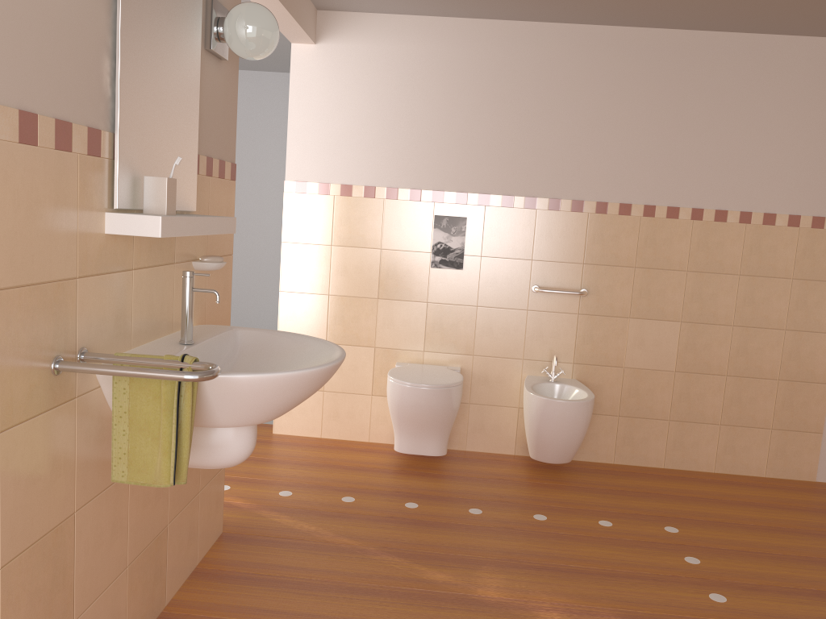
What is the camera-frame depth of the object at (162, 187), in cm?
178.7
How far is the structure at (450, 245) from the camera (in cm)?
378.0
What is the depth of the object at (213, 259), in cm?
226.5
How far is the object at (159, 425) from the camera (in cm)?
161.1
